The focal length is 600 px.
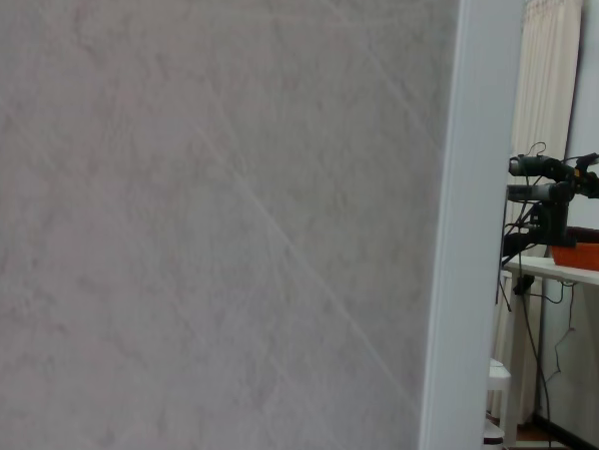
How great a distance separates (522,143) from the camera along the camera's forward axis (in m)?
2.83

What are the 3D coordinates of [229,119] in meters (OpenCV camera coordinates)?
(-0.055, -0.084, 0.483)

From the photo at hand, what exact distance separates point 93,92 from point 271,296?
21.1 centimetres

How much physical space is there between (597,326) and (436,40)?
7.284 ft

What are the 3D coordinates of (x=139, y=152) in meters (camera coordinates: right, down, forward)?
(-0.123, -0.056, 0.471)

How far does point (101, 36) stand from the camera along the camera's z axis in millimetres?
458

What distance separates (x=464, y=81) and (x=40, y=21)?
0.34 metres

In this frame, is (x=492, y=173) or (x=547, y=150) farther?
(x=547, y=150)

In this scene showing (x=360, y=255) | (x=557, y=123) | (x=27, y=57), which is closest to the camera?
(x=27, y=57)

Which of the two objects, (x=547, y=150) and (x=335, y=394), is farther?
(x=547, y=150)

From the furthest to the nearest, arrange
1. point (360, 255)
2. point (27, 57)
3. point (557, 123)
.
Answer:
point (557, 123) → point (360, 255) → point (27, 57)

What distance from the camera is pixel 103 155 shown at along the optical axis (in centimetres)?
46.7

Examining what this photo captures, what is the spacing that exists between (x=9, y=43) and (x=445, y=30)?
343mm

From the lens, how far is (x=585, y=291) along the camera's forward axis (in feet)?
8.07

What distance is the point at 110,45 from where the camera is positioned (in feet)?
1.51

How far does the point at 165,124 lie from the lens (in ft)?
1.55

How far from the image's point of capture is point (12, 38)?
0.45 m

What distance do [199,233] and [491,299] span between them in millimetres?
261

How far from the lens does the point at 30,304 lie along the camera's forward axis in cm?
46.8

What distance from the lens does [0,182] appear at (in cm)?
45.4

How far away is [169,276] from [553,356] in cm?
246.3

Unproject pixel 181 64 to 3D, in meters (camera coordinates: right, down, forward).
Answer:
(-0.091, -0.124, 0.472)

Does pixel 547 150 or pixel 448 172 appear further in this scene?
pixel 547 150
